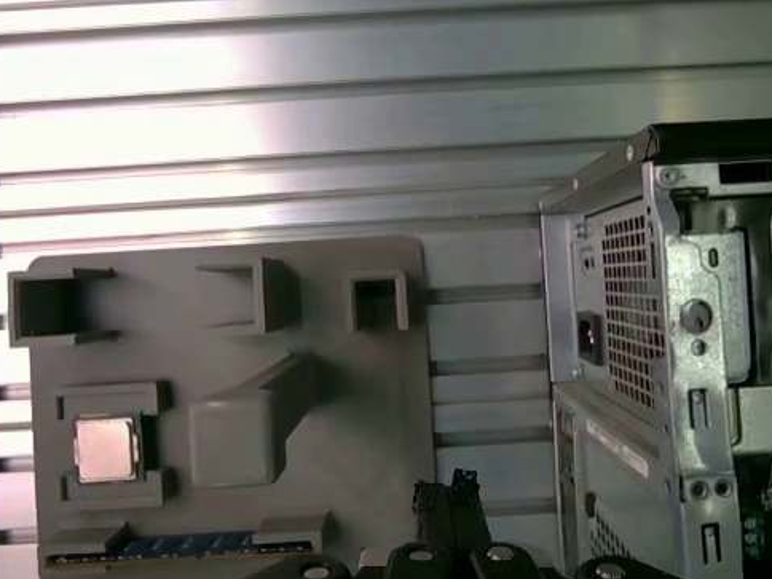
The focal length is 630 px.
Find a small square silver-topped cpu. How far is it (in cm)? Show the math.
Position in the image: (104, 441)
Opposite edges: (105, 419), (108, 482)
Size in the image = √((108 − 105)² + (482 − 419)²) = 63 px
Real size ≈ 3.4 cm
Distance = focal length × real size / size in the image = 630 × 3.4 / 63 = 34.0 cm
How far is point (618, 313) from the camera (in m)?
0.273
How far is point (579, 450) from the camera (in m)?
0.292
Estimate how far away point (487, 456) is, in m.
0.351
